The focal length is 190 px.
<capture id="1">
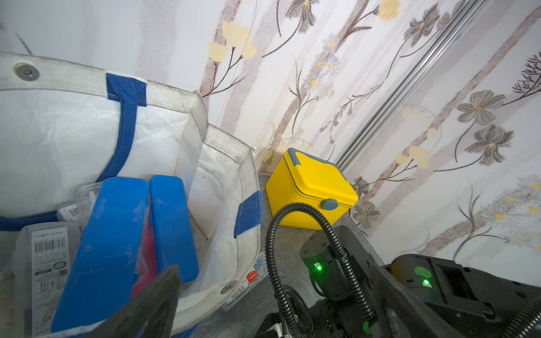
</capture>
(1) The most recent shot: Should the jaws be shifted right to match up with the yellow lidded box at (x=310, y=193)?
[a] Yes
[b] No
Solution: a
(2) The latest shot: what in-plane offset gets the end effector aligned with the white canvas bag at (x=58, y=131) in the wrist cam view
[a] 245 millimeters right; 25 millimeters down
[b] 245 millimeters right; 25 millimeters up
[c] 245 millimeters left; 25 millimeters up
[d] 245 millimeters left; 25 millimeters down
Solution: c
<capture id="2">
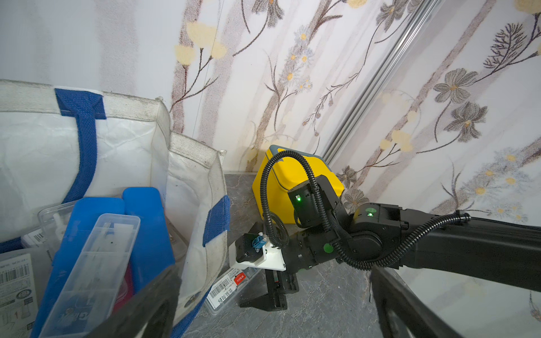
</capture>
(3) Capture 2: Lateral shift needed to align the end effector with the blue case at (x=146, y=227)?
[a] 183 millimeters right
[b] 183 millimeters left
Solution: b
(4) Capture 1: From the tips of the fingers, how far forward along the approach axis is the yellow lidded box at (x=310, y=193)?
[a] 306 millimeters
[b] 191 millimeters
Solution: a
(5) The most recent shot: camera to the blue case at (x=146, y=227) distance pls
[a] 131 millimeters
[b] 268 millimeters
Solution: b
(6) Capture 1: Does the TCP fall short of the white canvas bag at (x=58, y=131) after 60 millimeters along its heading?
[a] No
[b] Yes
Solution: b
